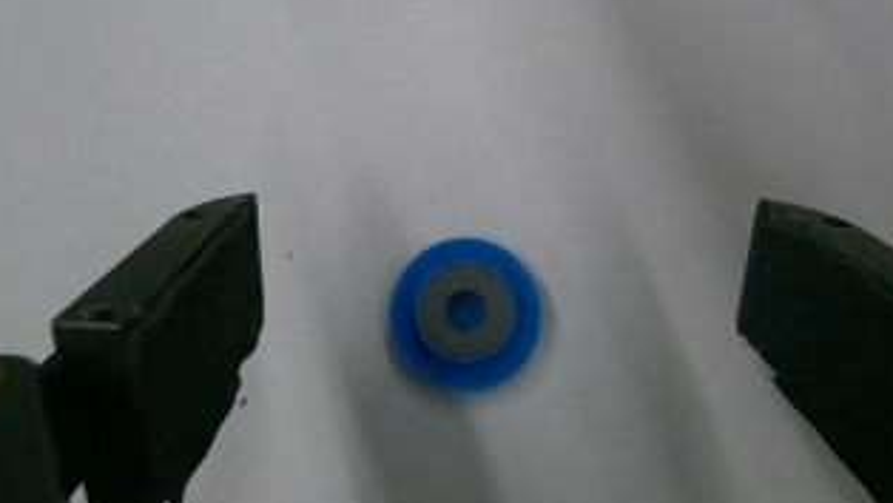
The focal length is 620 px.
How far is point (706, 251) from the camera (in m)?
0.13
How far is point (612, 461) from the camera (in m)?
0.12
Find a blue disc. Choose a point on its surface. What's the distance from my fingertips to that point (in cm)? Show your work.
Where the fingertips would meet: at (488, 217), depth ~ 11.2 cm
Blue disc: at (467, 294), depth ~ 12.5 cm
Forward = object depth - fingertip depth = 12.5 - 11.2 = 1.3 cm
Right of the fingertips ~ -0.3 cm
Down from the fingertips ~ 1.6 cm
Distance = sqrt(forward**2 + right**2 + down**2) = sqrt(1.3**2 + (-0.3)**2 + 1.6**2) = 2.1 cm
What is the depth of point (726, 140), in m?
0.14
